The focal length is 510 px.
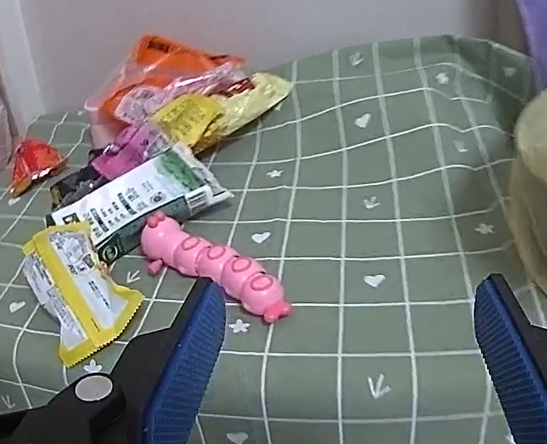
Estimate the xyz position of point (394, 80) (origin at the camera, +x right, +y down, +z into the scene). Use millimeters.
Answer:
(127, -149, 521)

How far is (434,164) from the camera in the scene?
45.7 centimetres

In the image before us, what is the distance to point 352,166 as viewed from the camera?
49.7 centimetres

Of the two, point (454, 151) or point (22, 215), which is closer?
point (454, 151)

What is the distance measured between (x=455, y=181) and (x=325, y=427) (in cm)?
24.9

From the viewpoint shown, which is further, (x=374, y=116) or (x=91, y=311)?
(x=374, y=116)

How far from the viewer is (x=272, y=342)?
1.131 feet

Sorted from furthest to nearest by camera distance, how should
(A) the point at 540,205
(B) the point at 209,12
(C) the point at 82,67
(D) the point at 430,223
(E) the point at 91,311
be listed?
(C) the point at 82,67 → (B) the point at 209,12 → (D) the point at 430,223 → (E) the point at 91,311 → (A) the point at 540,205

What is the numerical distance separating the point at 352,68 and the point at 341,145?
0.334 feet

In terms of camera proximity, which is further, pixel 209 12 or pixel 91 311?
pixel 209 12

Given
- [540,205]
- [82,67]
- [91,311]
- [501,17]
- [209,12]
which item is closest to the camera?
[540,205]

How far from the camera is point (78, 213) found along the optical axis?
42.9 centimetres

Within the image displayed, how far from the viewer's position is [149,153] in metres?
0.494

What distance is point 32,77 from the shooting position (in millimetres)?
656

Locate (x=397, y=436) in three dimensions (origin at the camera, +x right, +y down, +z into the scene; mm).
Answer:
(76, 142, 312)

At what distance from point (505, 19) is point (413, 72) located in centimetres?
12.3

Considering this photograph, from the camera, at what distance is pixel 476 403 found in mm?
298

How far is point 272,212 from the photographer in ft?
1.532

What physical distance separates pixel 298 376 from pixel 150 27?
1.541 feet

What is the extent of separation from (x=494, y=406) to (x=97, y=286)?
0.291 meters

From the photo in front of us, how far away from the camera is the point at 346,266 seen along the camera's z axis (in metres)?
0.398

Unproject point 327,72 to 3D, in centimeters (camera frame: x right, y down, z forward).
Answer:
(5.9, -16.6, 55.8)

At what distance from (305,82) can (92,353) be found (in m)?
0.370
